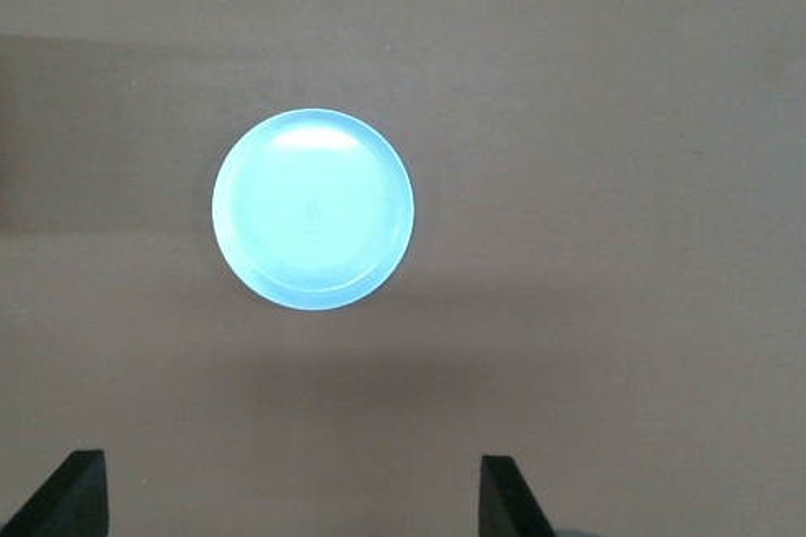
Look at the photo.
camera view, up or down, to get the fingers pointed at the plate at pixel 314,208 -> up
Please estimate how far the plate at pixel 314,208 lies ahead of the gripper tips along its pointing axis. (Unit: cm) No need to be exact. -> 44
